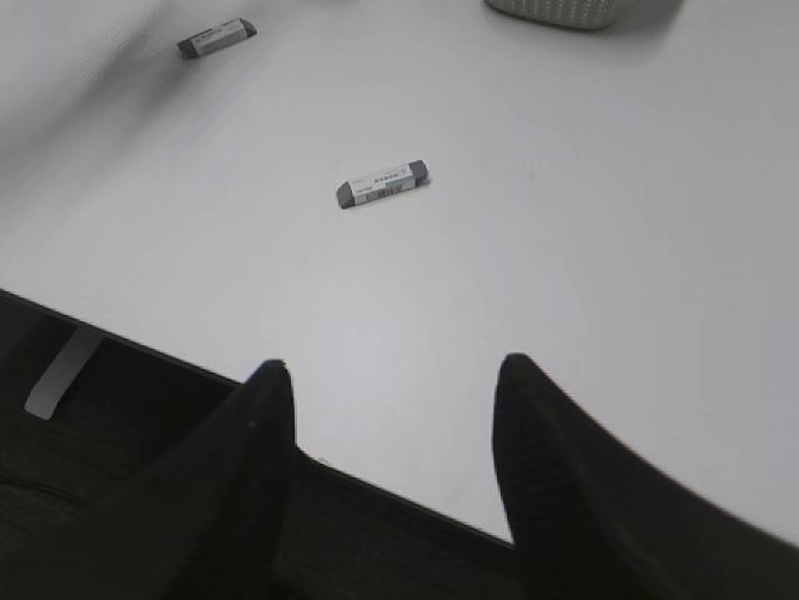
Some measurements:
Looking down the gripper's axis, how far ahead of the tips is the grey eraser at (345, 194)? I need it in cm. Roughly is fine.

About 30 cm

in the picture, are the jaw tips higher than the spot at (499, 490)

Yes

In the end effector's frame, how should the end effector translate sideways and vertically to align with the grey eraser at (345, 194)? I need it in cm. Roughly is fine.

Left by 3 cm and down by 5 cm

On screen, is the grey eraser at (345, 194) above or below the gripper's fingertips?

Above

